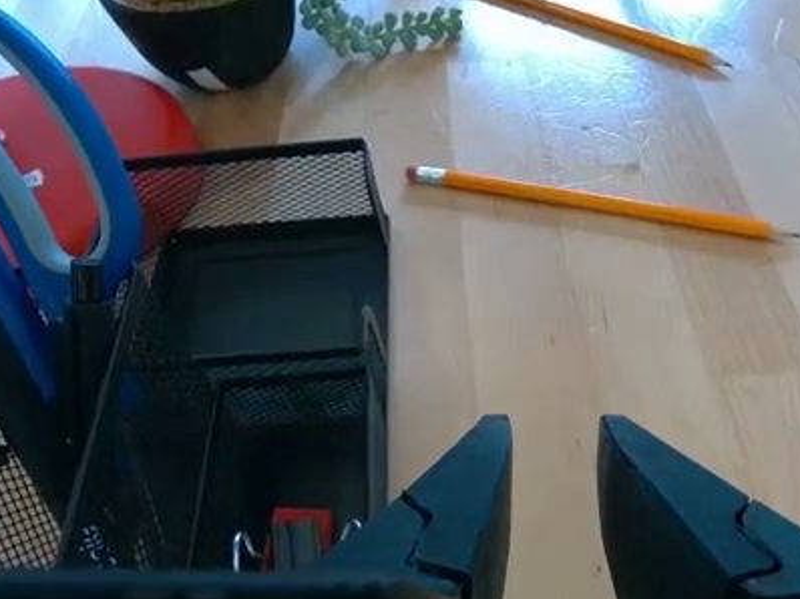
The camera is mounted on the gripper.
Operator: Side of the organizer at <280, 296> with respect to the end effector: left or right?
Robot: left
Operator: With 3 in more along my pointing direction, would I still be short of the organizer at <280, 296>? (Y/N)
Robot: Y
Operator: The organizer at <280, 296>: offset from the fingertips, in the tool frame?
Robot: left 4.1 in, down 1.0 in, forward 6.9 in
